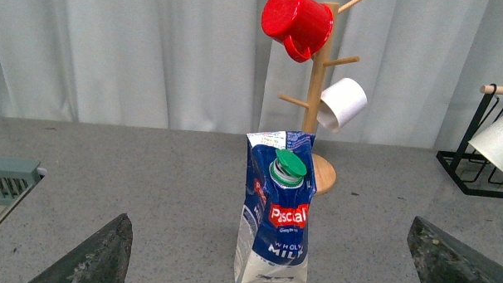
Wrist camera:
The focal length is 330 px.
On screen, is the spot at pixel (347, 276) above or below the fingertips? The spot at pixel (347, 276) appears below the fingertips in the photo.
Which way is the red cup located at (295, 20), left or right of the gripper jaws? Hmm, right.
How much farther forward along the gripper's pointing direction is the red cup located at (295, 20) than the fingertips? Close to 35.8 cm.
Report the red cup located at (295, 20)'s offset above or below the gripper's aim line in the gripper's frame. A correction of 2.0 cm up.
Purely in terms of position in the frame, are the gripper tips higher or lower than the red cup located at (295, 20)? In the frame, the gripper tips appear lower than the red cup located at (295, 20).
